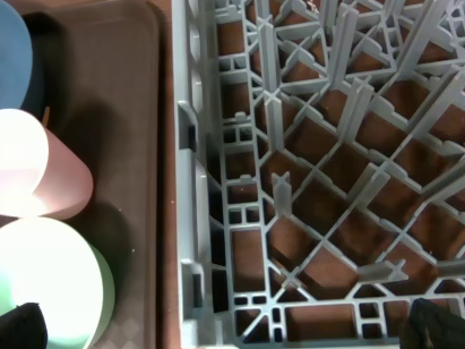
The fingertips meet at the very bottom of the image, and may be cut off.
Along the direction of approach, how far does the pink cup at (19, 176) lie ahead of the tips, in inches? 7.7 in
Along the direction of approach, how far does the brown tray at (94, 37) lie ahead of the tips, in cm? 33.0 cm
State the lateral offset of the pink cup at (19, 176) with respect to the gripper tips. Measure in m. left 0.158 m
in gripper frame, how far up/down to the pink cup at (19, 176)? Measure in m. down 0.032 m
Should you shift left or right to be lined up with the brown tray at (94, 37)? left
